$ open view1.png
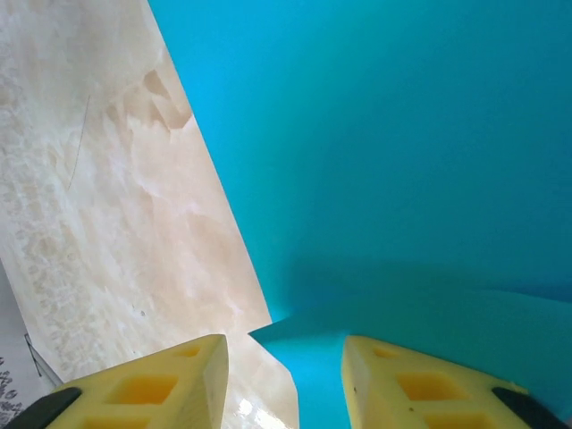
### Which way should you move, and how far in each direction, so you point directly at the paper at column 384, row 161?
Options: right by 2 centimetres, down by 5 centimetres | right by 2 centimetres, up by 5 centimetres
right by 2 centimetres, up by 5 centimetres

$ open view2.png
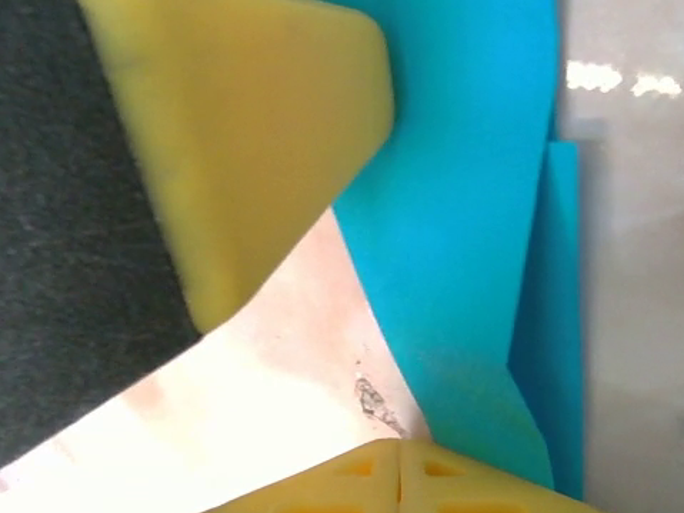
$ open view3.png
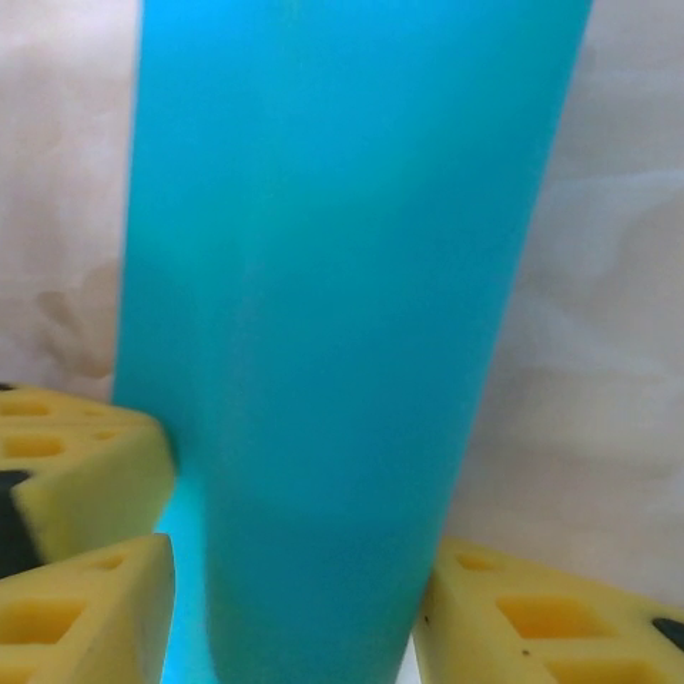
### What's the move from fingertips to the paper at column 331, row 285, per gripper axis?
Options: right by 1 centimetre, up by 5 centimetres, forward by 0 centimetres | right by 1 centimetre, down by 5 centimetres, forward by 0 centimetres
right by 1 centimetre, up by 5 centimetres, forward by 0 centimetres

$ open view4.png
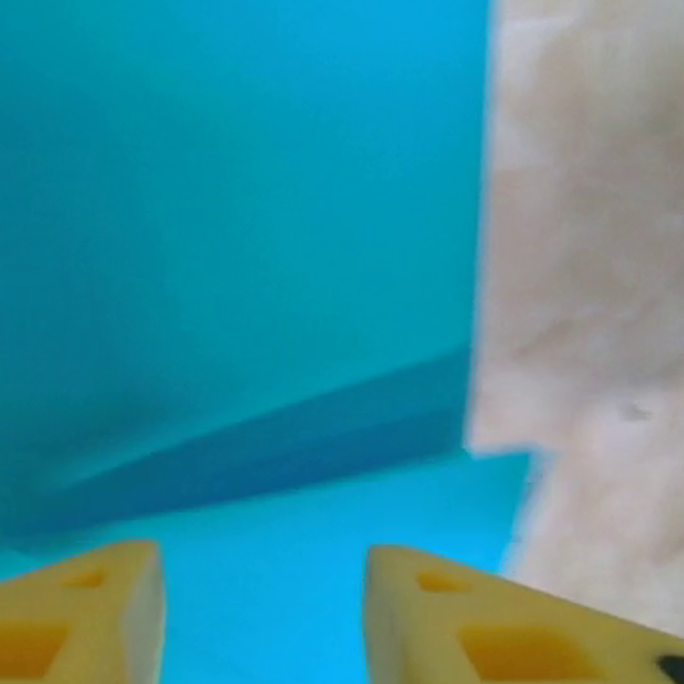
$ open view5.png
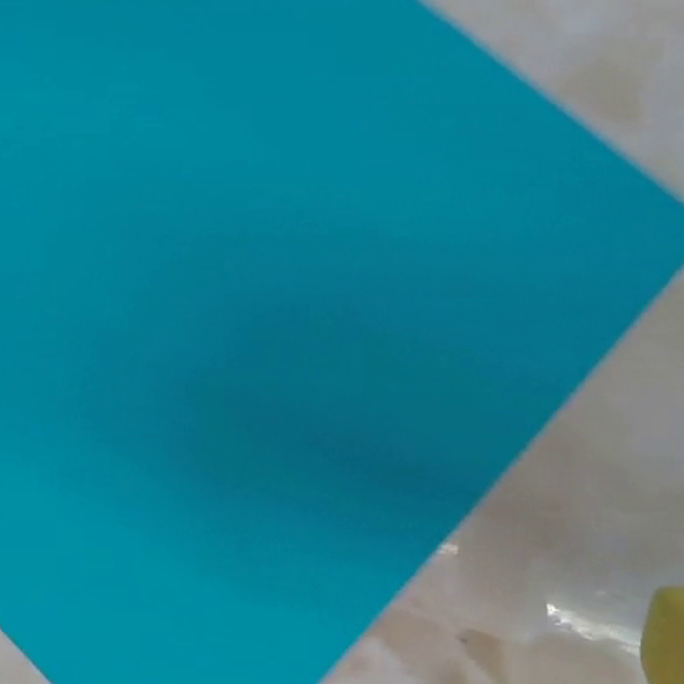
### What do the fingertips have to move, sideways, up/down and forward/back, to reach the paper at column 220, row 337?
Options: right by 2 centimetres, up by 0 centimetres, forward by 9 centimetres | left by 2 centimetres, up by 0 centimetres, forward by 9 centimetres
left by 2 centimetres, up by 0 centimetres, forward by 9 centimetres

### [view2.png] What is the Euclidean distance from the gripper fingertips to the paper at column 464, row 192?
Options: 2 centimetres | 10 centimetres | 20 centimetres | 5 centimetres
5 centimetres

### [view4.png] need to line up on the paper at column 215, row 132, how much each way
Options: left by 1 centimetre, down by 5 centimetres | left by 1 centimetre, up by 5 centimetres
left by 1 centimetre, up by 5 centimetres

